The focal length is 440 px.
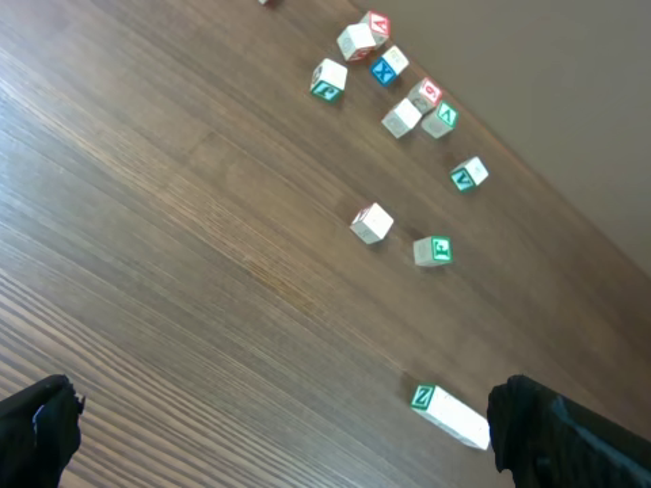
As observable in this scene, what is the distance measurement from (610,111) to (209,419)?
23.05 inches

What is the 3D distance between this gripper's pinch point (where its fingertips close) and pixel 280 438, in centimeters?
35.2

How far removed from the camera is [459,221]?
594mm

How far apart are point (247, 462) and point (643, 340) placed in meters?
0.675

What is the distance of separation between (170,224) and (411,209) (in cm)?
29.6

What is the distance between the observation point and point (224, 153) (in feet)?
1.478

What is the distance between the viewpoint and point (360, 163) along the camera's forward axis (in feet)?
1.755

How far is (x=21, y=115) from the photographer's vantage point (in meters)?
0.363

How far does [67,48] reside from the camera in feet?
1.298

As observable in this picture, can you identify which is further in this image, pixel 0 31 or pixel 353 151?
pixel 353 151

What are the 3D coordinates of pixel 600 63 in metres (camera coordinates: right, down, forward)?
(0.313, -0.207, 0.525)

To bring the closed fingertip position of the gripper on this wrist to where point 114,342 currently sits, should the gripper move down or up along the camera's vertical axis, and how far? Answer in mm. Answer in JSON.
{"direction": "down", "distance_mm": 49}

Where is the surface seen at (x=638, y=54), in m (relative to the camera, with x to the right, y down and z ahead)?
(0.339, -0.206, 0.502)

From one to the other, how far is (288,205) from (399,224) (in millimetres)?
148

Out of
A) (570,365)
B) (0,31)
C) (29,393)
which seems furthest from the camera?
(570,365)

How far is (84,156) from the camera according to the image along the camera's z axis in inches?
15.04

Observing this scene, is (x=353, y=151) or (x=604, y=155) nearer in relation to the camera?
(x=353, y=151)

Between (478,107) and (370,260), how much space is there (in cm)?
29.9

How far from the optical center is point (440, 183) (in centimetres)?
59.3

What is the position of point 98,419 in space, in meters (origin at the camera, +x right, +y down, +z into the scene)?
(-0.184, 0.142, 0.341)

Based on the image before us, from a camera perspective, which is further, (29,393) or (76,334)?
(76,334)

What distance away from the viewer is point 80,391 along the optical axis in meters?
0.340

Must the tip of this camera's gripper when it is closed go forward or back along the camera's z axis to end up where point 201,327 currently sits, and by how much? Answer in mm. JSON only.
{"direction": "forward", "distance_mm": 304}

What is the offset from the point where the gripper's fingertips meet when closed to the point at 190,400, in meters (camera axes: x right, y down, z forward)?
(-0.111, 0.104, 0.285)

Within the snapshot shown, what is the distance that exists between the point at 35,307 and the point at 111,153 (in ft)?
0.495

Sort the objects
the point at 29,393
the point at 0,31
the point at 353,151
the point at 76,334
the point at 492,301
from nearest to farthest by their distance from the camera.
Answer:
the point at 29,393, the point at 76,334, the point at 0,31, the point at 353,151, the point at 492,301

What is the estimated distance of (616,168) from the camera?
2.072 ft
